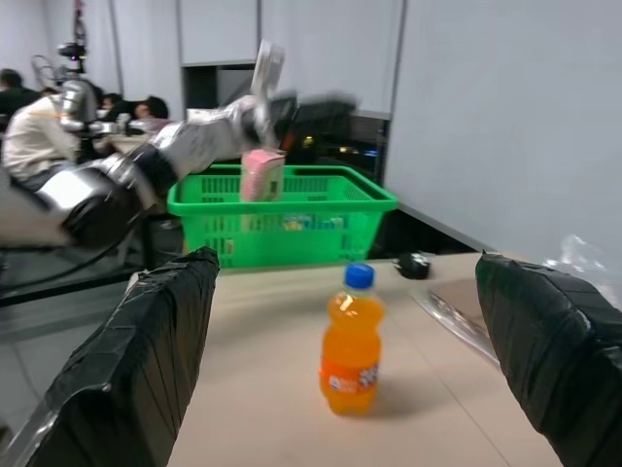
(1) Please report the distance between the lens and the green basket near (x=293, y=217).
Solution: 0.699 m
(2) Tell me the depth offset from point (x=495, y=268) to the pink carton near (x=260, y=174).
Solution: 0.522 m
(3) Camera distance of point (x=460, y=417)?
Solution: 0.386 m
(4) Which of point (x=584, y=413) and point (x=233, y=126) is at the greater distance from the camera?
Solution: Point (x=233, y=126)
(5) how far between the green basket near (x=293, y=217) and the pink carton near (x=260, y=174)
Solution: 0.117 m
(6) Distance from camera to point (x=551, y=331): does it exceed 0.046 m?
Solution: Yep
